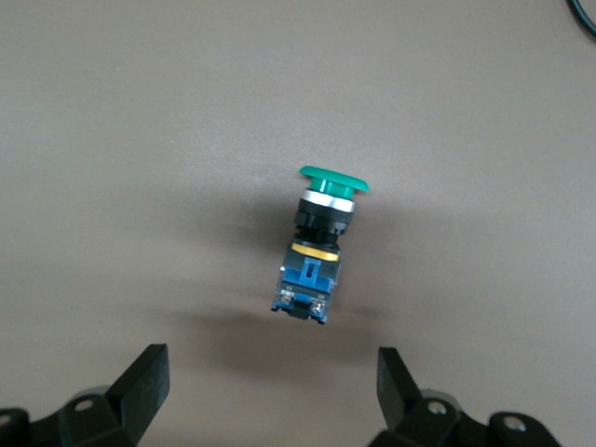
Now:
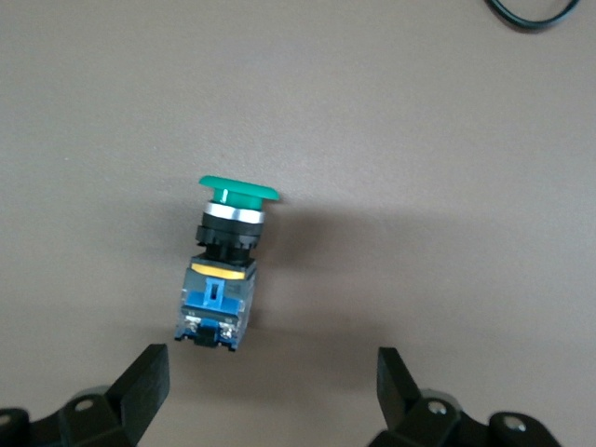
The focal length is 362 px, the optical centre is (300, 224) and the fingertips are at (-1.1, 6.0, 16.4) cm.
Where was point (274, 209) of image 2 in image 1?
[359, 200]
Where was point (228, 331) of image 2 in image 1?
[318, 306]
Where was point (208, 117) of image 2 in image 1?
[302, 111]
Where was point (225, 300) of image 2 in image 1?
[319, 278]
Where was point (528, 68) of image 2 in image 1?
out of view
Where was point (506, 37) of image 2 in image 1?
[579, 47]
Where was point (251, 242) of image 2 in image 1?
[343, 229]
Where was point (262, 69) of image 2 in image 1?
[355, 69]
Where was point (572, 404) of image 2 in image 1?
out of view
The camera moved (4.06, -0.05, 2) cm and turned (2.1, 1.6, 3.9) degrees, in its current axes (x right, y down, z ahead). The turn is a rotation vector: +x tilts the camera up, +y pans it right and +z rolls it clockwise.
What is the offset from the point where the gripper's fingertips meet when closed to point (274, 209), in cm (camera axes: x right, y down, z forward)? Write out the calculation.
Match in image 1: (359, 200)
Lens distortion: small
Corrected for the turn = (359, 200) rotated by (-2.1, -1.6, -3.9) degrees = (347, 210)
Shift in x = 347 - 274 = 73 px
Pixels from centre = 347 - 300 = 47 px
Depth = (focal length * move right - pixels from centre * move ahead) / shift = (362 * 4.06 - 47 * 2) / 73 = (1469.72 - 94) / 73 = 1375.72 / 73 = 18.8 cm
Right of the camera = (x - centre x) * depth / focal length = (274 - 300) * 18.8 / 362 = -1.4 cm
Down from the camera = (y - centre y) * depth / focal length = (209 - 224) * 18.8 / 362 = -0.8 cm
From the fingertips = (right, down, depth) - fingertips = (-1.4, -0.8, 18.8) - (-1.1, 6.0, 16.4) = (-0.3, -6.8, 2.4) cm
Would closing now pinch that exact spot? no
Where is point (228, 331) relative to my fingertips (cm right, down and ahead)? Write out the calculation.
Match in image 1: (318, 306)
Lens distortion: small
Corrected for the turn = (318, 306) rotated by (-2.1, -1.6, -3.9) degrees = (314, 319)
Shift in x = 314 - 228 = 86 px
Pixels from centre = 314 - 300 = 14 px
Depth = (focal length * move right - pixels from centre * move ahead) / shift = (362 * 4.06 - 14 * 2) / 86 = (1469.72 - 28) / 86 = 1441.72 / 86 = 16.8 cm
Right of the camera = (x - centre x) * depth / focal length = (228 - 300) * 16.8 / 362 = -3.3 cm
Down from the camera = (y - centre y) * depth / focal length = (331 - 224) * 16.8 / 362 = 5.0 cm
From the fingertips = (right, down, depth) - fingertips = (-3.3, 5.0, 16.8) - (-1.1, 6.0, 16.4) = (-2.2, -1.0, 0.4) cm
Would closing now pinch that exact spot? maybe
